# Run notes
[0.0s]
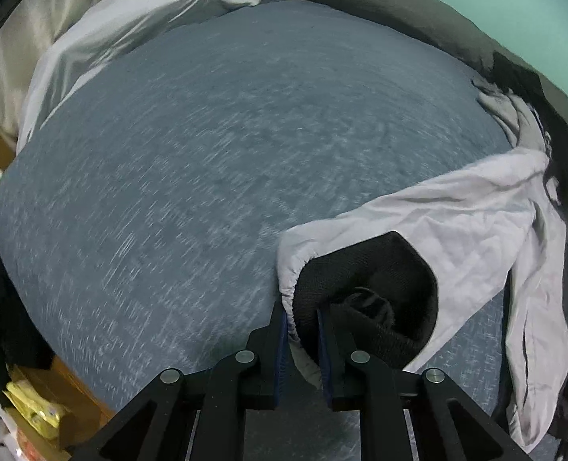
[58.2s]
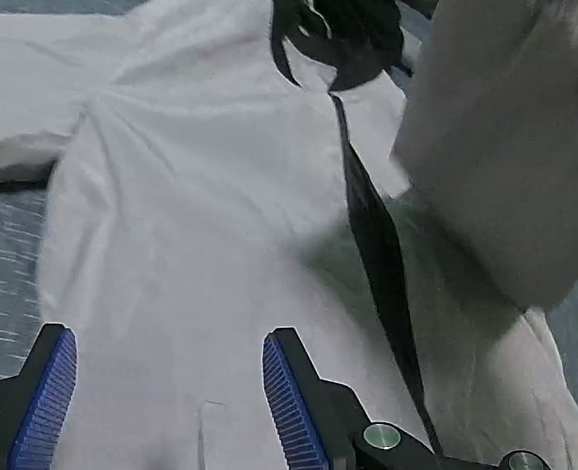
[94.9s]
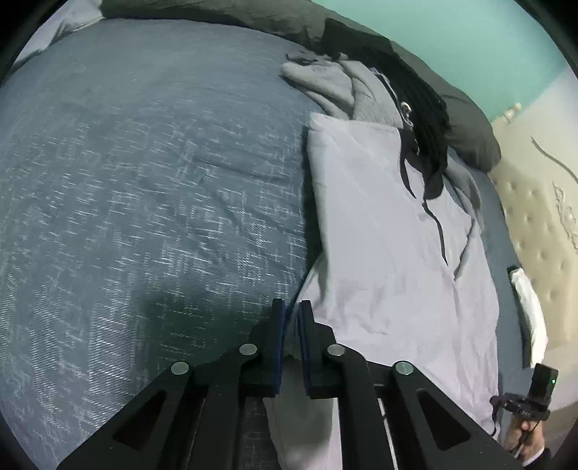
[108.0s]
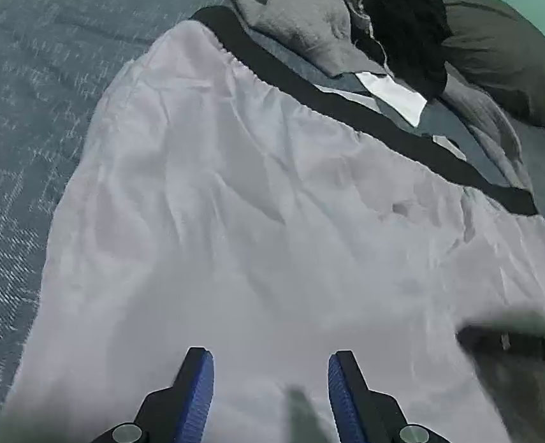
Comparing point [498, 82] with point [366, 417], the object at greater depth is point [498, 82].
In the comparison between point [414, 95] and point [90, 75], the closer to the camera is point [90, 75].
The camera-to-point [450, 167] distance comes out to 33 centimetres.
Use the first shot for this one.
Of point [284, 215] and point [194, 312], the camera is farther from point [284, 215].
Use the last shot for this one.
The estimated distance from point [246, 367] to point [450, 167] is 28 centimetres.
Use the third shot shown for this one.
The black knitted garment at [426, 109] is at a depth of 31 centimetres.
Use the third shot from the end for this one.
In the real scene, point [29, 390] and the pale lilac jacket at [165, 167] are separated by 22 centimetres, point to point.
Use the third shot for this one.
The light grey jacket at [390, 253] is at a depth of 17 centimetres.
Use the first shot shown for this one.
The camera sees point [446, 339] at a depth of 17 centimetres.
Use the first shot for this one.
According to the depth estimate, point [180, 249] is 20 centimetres from the camera.
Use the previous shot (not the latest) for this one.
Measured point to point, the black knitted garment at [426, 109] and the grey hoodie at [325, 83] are 22 centimetres apart.
